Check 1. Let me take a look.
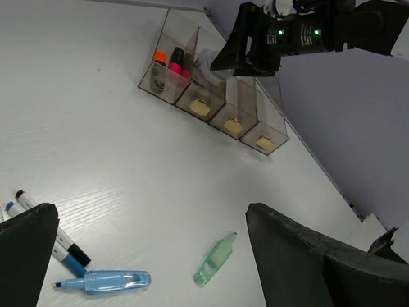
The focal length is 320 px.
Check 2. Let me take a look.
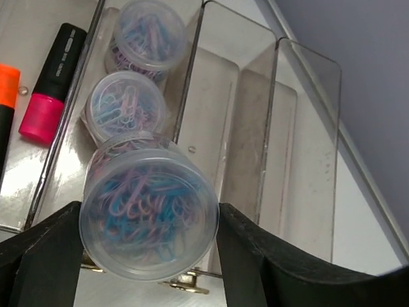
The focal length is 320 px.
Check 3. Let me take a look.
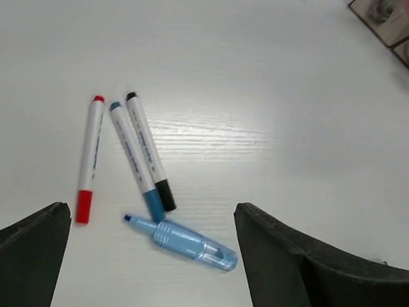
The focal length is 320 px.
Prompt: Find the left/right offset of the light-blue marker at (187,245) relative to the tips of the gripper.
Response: 28 mm right

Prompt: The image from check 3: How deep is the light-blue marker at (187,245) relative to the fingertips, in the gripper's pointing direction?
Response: 57 mm

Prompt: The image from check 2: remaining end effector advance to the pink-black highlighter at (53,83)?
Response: 135 mm

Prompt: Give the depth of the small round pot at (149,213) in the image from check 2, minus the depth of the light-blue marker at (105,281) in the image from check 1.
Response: -242 mm

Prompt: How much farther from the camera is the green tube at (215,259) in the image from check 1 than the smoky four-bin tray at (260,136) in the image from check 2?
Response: 202 mm

